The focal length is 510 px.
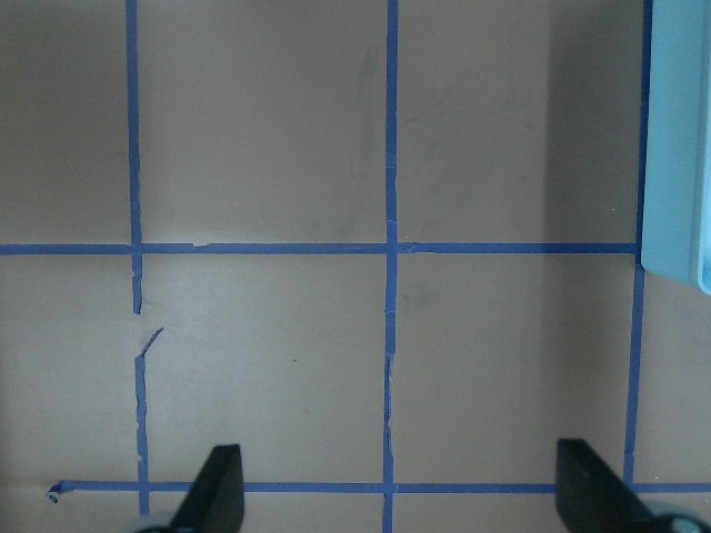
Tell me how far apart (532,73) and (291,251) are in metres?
0.28

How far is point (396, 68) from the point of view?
1.582 feet

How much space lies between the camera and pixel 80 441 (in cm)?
51.5

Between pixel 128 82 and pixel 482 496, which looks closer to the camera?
pixel 128 82

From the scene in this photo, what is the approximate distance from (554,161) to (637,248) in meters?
0.12

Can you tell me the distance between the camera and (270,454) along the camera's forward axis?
515 mm

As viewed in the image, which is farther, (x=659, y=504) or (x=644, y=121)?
(x=659, y=504)

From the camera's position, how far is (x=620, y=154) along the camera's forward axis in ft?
1.60

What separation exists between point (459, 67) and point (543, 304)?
242mm

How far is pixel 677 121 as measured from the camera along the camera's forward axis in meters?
0.43

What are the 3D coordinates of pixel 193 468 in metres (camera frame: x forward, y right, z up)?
(0.517, -0.170, -0.207)

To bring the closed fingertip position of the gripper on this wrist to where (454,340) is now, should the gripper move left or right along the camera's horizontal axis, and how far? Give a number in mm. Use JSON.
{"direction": "right", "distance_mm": 80}

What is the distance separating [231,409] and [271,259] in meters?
0.16

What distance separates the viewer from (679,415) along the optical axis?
50.9 centimetres

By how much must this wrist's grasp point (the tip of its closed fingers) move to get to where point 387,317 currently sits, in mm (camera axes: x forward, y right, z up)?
(343, 14, 7)

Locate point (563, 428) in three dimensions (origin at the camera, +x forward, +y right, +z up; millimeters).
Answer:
(511, 201, -165)

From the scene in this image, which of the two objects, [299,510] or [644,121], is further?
[299,510]

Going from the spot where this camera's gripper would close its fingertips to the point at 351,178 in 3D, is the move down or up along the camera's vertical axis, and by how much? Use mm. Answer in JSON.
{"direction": "up", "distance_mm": 141}

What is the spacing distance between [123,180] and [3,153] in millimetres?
119

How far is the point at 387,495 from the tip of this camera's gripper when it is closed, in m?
0.40

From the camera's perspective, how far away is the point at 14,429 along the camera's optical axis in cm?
51.4

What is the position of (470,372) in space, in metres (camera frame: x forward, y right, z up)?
(0.507, 0.107, -0.108)

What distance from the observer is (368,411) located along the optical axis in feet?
1.68

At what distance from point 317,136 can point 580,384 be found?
35.4 centimetres

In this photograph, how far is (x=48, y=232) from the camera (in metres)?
0.50
